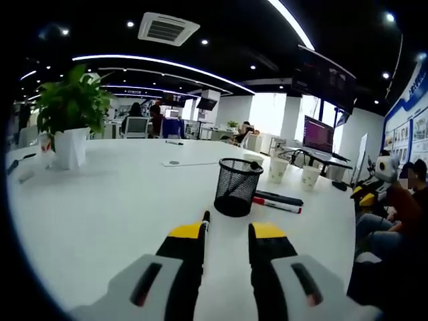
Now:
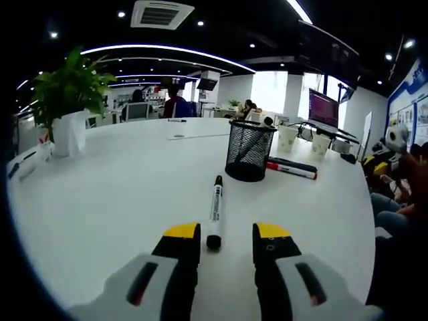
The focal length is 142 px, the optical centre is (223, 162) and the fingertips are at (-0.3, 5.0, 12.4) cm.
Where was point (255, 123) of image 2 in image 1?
[244, 161]
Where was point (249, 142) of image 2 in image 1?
[237, 181]
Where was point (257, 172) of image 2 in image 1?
[244, 207]
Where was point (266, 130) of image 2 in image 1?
[252, 174]
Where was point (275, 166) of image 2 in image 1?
[262, 201]
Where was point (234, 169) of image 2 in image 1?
[222, 203]
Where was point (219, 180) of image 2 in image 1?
[207, 216]
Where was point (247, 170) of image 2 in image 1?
[234, 204]
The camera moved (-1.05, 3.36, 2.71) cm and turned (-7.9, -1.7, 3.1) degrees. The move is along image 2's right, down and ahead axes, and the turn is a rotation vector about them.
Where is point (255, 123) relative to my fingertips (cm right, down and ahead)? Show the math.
Same point in image 1: (244, 161)
Lens distortion: too large to triangulate
Estimated depth ≈ 28.6 cm
Right of the camera ≈ 6.6 cm
Down from the camera ≈ -8.3 cm
From the fingertips = (right, down, depth) − fingertips = (6.6, -8.3, 28.6) − (-0.3, 5.0, 12.4) = (6.9, -13.3, 16.2) cm
Is that point where the fingertips would close? no
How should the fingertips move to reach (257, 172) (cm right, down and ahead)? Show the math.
Same point in image 1: (244, 207)
Lens distortion: too large to triangulate
Estimated depth ≈ 24.6 cm
Right of the camera ≈ 6.1 cm
Down from the camera ≈ 1.8 cm
From the fingertips = (right, down, depth) − fingertips = (6.1, 1.8, 24.6) − (-0.3, 5.0, 12.4) = (6.4, -3.2, 12.2) cm
Is that point where the fingertips would close? no
